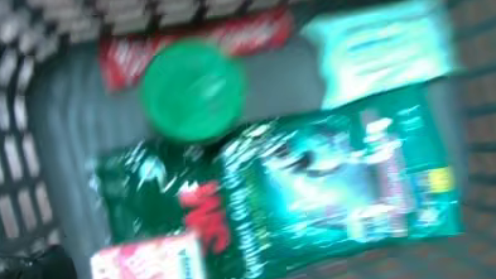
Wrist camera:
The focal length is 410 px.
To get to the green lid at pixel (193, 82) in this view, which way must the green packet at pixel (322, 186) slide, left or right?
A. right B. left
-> B.
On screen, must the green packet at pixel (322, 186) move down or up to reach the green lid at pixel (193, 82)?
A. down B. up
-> B.
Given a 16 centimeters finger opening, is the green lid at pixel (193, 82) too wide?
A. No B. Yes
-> A.
